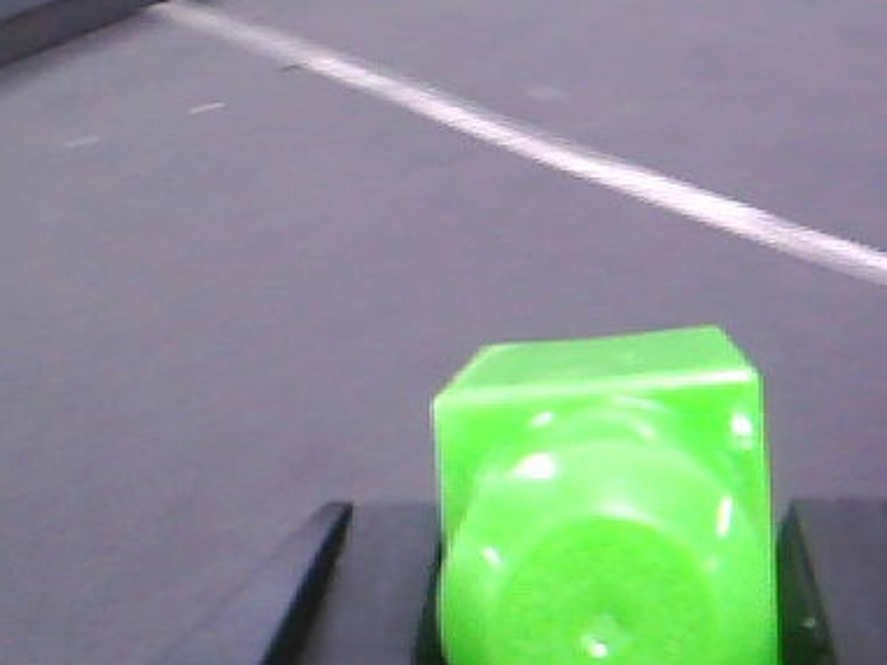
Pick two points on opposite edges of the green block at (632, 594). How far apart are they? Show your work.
True size ≈ 3.0 cm
Edge pixels: (436, 603), (779, 589)
Size in the image = √((779 - 436)² + (603 - 589)²) = 343 px
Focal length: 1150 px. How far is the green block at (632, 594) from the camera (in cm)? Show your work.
Distance from the camera = focal length × true size / size in the image = 1150 × 3.0 / 343 = 10.1 cm
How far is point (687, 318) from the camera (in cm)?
70.6
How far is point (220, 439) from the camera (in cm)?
63.4
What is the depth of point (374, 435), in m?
0.633
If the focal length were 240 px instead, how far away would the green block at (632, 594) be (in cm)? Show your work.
Distance from the camera = focal length × true size / size in the image = 240 × 3.0 / 343 = 2.1 cm
